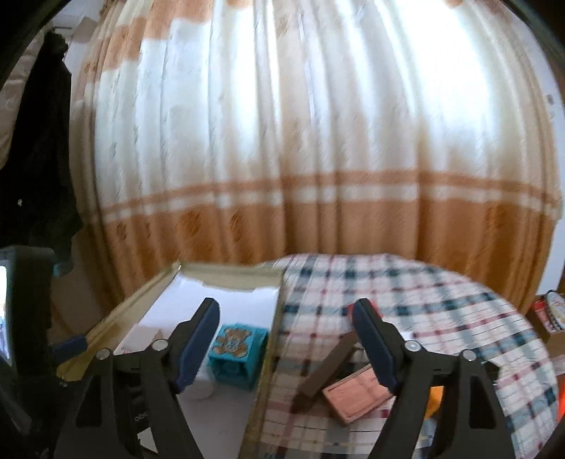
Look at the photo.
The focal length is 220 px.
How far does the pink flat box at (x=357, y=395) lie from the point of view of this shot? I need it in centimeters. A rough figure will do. 15 cm
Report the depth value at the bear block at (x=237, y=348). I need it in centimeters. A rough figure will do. 15 cm
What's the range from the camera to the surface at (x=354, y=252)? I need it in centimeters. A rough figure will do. 48 cm
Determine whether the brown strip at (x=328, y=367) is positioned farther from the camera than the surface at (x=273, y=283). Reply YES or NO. NO
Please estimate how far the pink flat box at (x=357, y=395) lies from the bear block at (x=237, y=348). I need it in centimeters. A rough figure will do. 11 cm
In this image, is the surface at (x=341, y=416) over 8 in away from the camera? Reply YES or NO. NO
